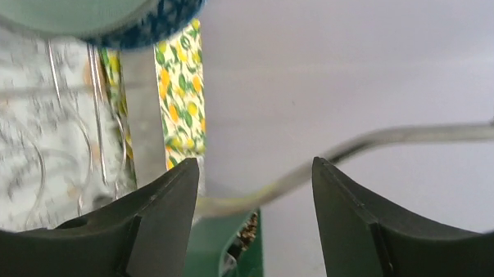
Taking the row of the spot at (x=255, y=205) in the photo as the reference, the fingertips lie above it.
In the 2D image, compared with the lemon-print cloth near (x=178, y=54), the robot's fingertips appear lower.
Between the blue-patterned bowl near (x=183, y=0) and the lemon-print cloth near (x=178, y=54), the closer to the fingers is the blue-patterned bowl.
